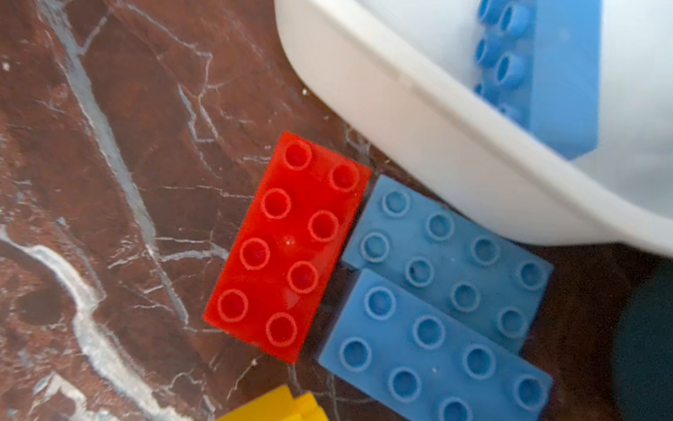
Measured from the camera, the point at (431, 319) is 13.1 cm away.
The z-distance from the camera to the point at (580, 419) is 15.7 cm.
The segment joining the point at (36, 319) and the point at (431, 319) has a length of 13.3 cm.
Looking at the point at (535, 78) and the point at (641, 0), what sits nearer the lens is the point at (535, 78).
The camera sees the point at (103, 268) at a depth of 13.4 cm.
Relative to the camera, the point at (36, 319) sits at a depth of 12.6 cm.
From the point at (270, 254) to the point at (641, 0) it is 16.9 cm.
